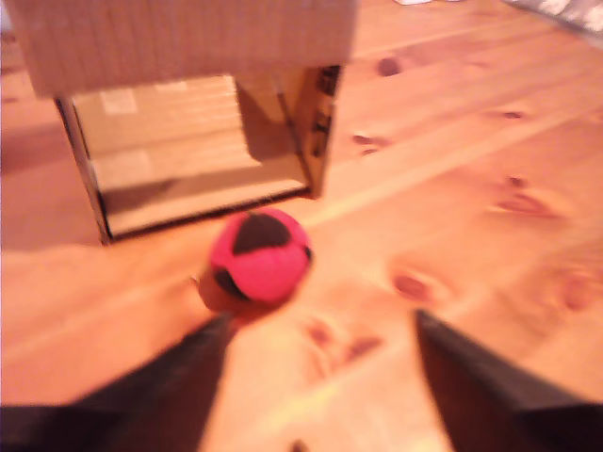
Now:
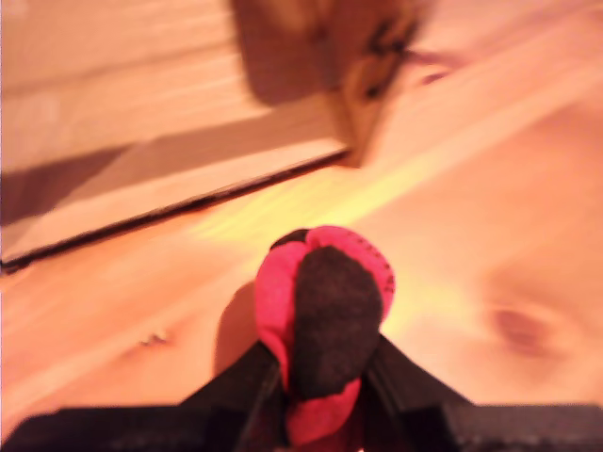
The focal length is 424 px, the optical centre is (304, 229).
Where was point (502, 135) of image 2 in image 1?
[410, 183]
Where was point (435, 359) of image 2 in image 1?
[355, 299]
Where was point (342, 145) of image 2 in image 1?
[303, 183]
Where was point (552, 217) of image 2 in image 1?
[438, 229]
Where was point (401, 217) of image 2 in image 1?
[341, 227]
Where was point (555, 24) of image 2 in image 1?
[455, 120]
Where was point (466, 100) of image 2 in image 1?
[389, 164]
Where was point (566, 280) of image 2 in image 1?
[443, 262]
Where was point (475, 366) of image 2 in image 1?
[379, 303]
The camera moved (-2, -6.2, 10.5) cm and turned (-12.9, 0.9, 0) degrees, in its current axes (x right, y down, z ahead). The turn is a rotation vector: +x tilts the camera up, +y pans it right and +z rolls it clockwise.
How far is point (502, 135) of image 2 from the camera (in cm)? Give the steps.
Match in image 1: (410, 183)
Lens distortion: small
Corrected for the turn = (410, 183) rotated by (12.9, -0.9, 0) degrees = (408, 83)
Shift in x = 408 − 502 = -94 px
Pixels from centre = 408 − 304 = 104 px
Depth = (focal length × move right − pixels from centre × move ahead) / shift = (424 × (-2) − 104 × 10.5) / (-94) = (-848 − 1092) / (-94) = -1940 / (-94) = 20.6 cm
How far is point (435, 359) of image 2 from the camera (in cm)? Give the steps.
Match in image 1: (355, 299)
Lens distortion: small
Corrected for the turn = (355, 299) rotated by (12.9, -0.9, 0) degrees = (348, 203)
Shift in y = 203 − 359 = -156 px
Pixels from centre = 203 − 229 = -26 px
Depth = (focal length × move down − pixels from centre × move ahead) / shift = (424 × (-6.2) − (-26) × 10.5) / (-156) = (-2628.8 − (-273)) / (-156) = -2355.8 / (-156) = 15.1 cm
